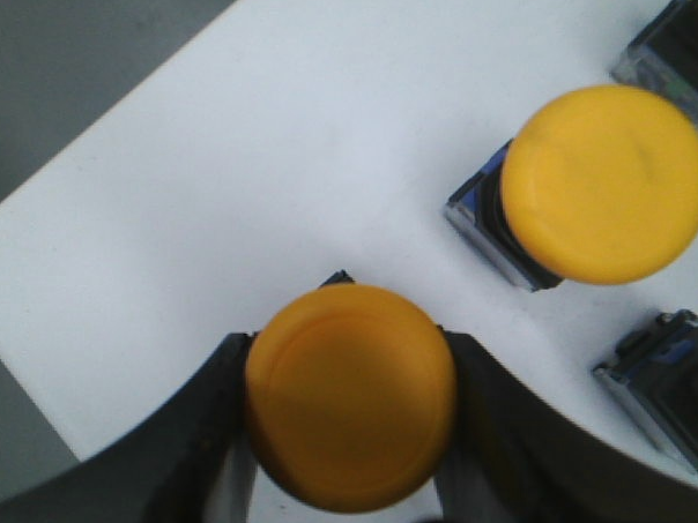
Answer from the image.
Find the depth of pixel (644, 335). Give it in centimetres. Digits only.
17.0

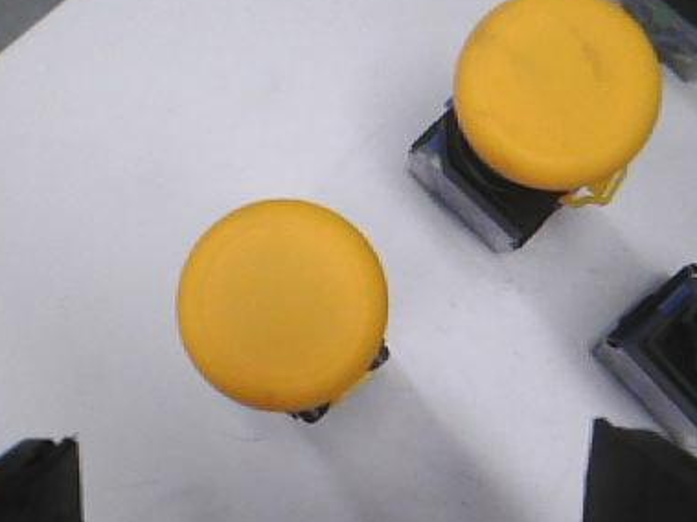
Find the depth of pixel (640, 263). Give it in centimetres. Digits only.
23.8

